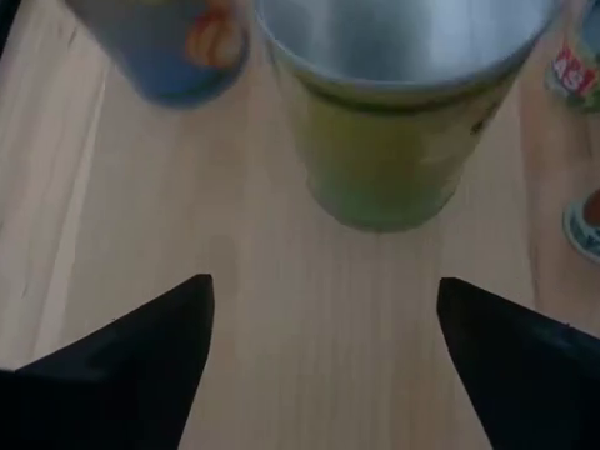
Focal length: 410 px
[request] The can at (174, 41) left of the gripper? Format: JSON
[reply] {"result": true}
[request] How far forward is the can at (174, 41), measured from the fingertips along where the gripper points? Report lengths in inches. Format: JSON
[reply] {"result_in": 3.2}
